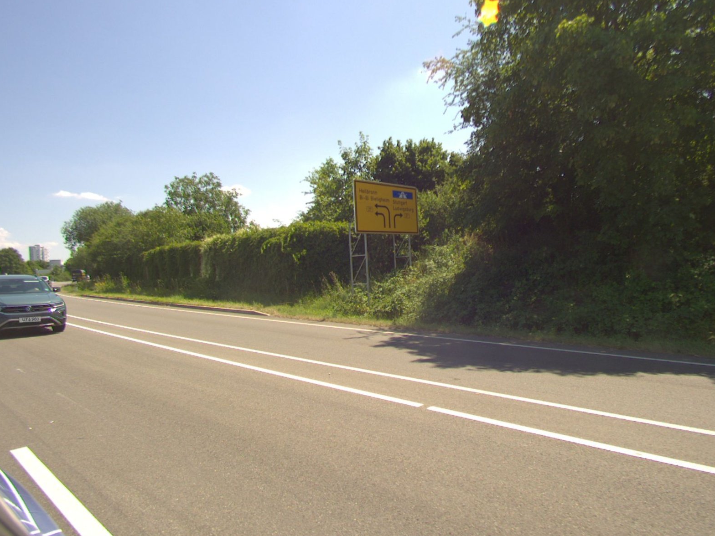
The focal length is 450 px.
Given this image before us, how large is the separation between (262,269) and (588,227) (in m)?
13.2

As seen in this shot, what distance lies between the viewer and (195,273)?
2658cm

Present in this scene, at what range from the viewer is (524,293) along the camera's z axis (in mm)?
12675

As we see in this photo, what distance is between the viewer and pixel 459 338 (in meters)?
10.2

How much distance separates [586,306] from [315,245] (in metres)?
10.7

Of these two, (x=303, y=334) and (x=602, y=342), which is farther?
(x=303, y=334)

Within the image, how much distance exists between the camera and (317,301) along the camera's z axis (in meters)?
17.3

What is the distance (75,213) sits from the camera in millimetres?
67874

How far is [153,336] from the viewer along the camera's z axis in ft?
38.7

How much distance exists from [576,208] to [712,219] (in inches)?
154

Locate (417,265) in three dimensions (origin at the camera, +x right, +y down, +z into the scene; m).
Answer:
(2.34, -0.07, 17.65)

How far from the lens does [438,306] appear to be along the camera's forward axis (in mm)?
13621

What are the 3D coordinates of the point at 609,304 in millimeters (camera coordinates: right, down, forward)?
(6135, 870, 10805)

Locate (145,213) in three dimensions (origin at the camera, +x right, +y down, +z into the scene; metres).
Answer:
(-21.21, -5.28, 46.61)

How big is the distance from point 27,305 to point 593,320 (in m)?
15.0

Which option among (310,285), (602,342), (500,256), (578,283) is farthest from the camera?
(310,285)

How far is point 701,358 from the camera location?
7209 millimetres

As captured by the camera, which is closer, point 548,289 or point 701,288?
point 701,288

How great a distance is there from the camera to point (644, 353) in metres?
7.84

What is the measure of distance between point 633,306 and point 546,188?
5.55m

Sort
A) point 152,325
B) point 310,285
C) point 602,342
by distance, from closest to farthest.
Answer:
point 602,342 < point 152,325 < point 310,285

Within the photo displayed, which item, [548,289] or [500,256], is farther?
[500,256]

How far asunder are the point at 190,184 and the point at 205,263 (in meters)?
26.4
